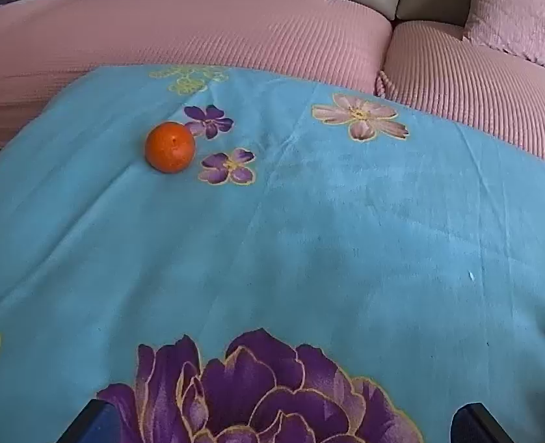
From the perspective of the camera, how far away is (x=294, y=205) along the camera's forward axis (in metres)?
0.262

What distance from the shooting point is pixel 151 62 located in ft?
1.539

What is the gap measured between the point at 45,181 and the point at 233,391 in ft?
0.671

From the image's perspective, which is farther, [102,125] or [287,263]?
[102,125]

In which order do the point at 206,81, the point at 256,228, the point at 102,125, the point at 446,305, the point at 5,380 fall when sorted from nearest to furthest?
the point at 5,380 < the point at 446,305 < the point at 256,228 < the point at 102,125 < the point at 206,81

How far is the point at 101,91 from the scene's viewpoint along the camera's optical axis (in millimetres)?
355

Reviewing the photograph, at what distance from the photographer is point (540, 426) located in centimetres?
16.0

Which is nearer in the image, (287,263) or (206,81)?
(287,263)

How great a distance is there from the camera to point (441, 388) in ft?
0.581

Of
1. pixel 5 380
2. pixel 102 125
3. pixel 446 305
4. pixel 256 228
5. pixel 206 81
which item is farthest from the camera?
pixel 206 81

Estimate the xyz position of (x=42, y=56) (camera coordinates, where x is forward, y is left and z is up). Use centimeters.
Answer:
(52.0, 35.8, 27.5)

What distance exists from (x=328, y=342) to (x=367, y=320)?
27mm

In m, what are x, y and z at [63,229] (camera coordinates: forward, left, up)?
(0.228, 0.132, -0.001)

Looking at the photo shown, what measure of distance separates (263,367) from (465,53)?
24.30 inches

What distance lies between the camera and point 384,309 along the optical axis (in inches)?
8.28

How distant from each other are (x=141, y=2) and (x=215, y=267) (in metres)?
0.631

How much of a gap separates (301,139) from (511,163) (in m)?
0.206

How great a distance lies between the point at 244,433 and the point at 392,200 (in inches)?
7.43

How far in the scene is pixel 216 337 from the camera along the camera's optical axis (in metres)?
0.189

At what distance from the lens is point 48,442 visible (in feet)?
0.453

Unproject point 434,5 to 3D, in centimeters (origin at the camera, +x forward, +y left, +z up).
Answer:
(78.1, -36.3, 51.9)

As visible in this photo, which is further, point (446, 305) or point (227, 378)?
point (446, 305)

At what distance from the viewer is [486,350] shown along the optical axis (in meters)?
0.195
